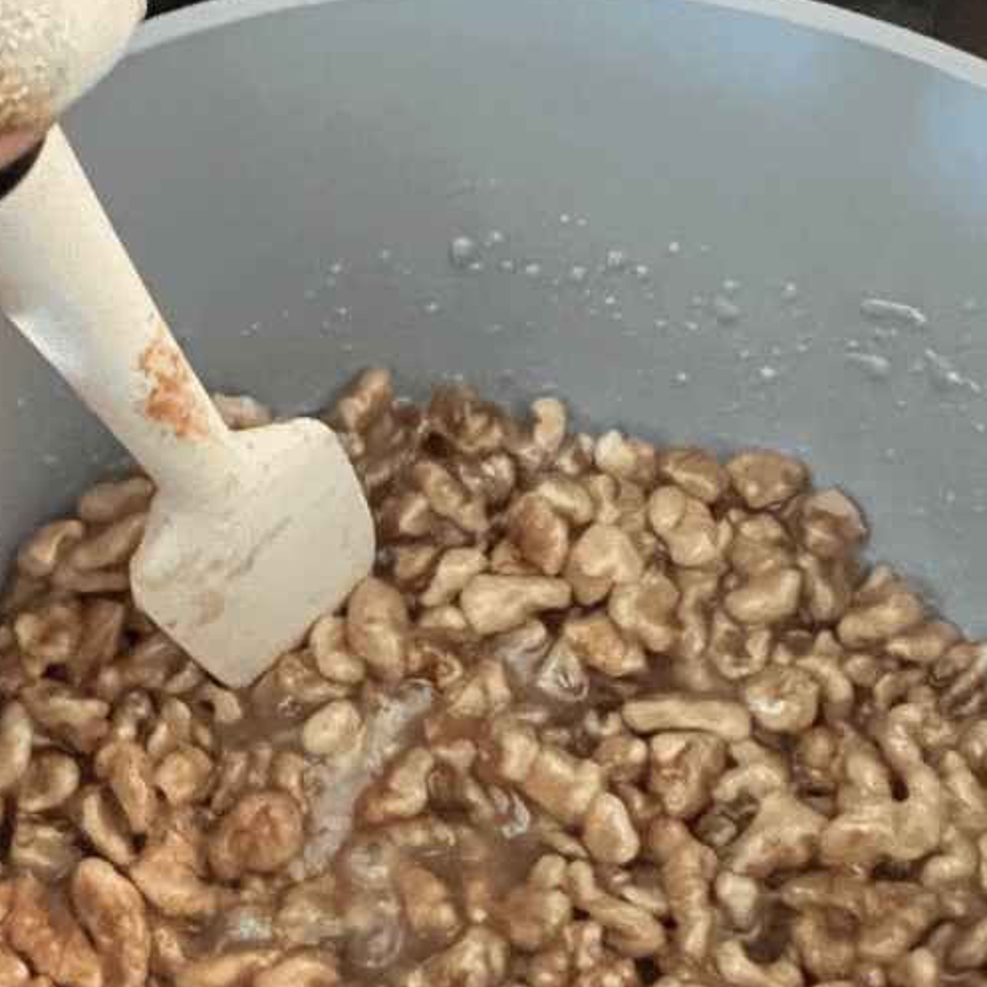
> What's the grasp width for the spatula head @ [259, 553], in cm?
~4 centimetres
